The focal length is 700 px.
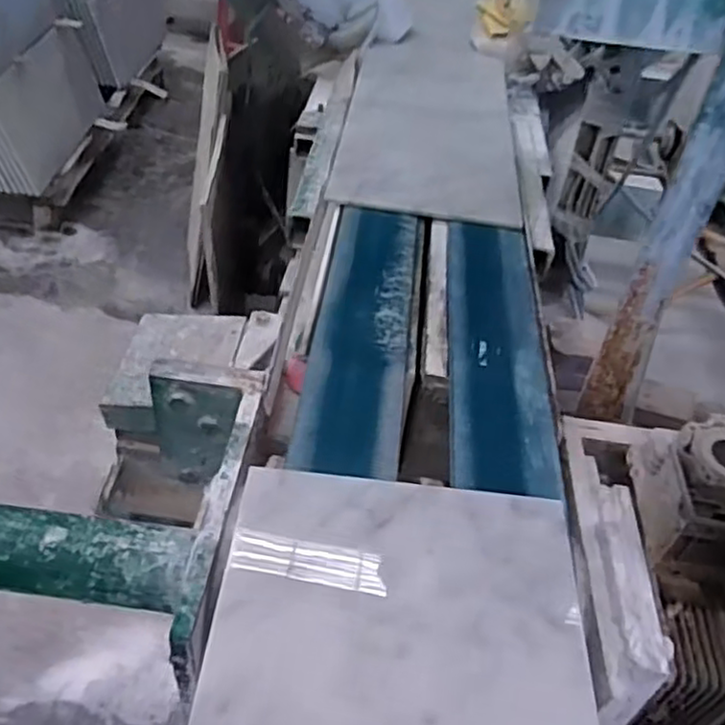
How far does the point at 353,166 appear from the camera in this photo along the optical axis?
110.1cm

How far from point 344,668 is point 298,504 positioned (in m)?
0.152

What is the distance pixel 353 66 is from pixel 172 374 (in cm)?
86.8

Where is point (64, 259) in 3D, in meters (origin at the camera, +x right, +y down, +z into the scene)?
(-0.823, -0.285, 1.931)

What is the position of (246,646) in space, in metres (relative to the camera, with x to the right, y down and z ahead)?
(-0.089, 0.220, 0.538)

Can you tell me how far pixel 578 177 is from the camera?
103.4 cm

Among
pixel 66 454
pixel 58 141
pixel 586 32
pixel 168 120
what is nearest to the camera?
pixel 586 32

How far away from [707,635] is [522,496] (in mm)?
220

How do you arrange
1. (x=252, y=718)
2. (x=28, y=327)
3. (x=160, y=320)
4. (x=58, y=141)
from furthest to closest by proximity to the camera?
(x=58, y=141)
(x=28, y=327)
(x=160, y=320)
(x=252, y=718)

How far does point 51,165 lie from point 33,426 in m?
0.758

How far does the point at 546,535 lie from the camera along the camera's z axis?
24.77 inches

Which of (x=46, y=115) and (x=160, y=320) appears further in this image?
(x=46, y=115)

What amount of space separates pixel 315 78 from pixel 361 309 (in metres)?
0.846

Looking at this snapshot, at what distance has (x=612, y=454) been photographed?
78.8 cm

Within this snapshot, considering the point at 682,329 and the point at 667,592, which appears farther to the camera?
the point at 682,329

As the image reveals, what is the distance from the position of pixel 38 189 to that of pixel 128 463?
0.954 m

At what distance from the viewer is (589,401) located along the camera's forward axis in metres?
0.844

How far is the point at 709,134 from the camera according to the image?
23.86 inches

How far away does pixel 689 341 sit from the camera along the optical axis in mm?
1809

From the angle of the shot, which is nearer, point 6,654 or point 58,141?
point 6,654

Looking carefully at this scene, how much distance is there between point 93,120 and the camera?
6.813ft

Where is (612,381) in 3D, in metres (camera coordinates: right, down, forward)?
(0.290, 0.022, 0.809)

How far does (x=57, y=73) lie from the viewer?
6.219ft
